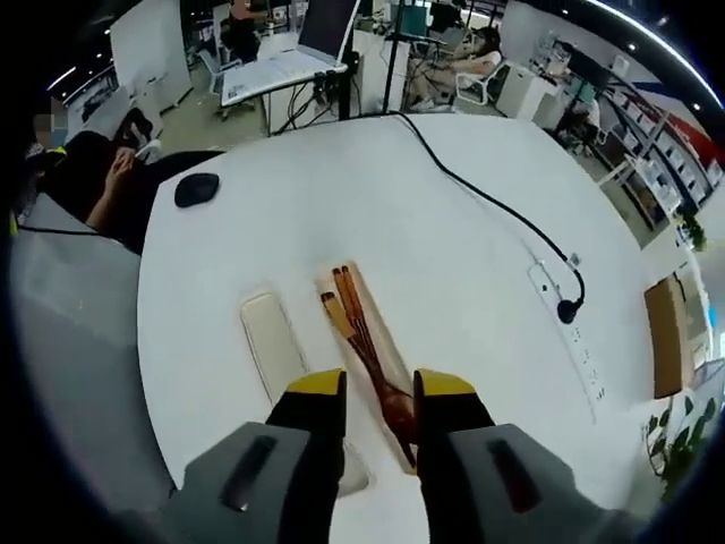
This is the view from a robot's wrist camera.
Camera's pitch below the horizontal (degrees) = 62
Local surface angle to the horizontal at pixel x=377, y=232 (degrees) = 0
